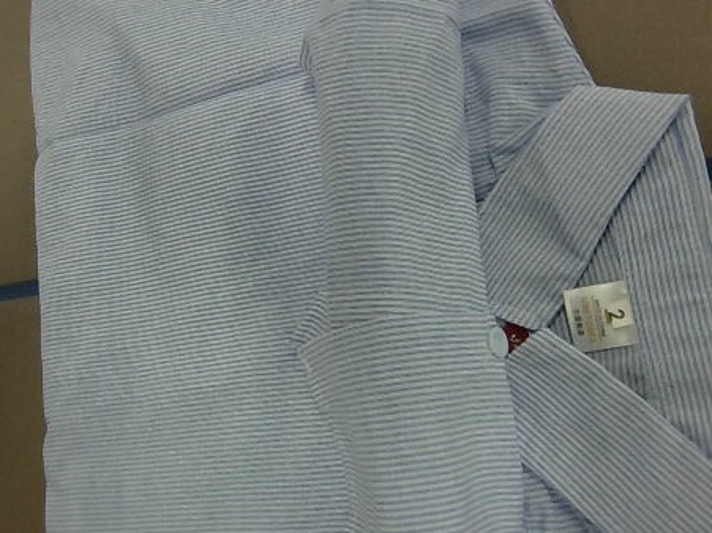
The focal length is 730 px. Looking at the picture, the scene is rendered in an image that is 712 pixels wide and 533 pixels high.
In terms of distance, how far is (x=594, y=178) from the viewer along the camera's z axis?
29.8 centimetres

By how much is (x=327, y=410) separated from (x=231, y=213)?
114 mm

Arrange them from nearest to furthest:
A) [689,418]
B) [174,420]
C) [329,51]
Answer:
[689,418]
[329,51]
[174,420]

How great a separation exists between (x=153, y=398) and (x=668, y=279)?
0.817 ft

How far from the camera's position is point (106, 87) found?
41.6cm

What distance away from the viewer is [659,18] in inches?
11.93

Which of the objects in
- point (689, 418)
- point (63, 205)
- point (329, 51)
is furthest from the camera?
point (63, 205)

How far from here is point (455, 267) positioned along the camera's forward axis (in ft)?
0.984

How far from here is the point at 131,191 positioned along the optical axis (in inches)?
15.84

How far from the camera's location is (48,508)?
1.277 ft

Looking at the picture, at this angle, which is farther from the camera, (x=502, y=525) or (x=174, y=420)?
(x=174, y=420)

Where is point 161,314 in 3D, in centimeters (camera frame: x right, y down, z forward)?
(-10.2, 2.5, 37.9)

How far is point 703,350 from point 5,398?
0.362 metres

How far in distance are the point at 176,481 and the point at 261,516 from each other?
5.2cm

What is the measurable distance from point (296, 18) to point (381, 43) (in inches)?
3.39

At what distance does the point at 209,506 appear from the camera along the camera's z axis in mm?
348

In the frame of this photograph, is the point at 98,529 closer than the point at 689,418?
No

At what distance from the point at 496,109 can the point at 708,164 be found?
0.289 feet

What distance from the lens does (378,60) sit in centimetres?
30.6

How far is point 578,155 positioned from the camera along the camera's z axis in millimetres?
301

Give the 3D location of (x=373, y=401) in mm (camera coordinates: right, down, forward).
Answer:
(7, 54, 291)

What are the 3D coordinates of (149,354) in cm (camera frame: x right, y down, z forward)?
(-10.8, 4.6, 37.8)

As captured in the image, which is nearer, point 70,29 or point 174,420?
point 174,420
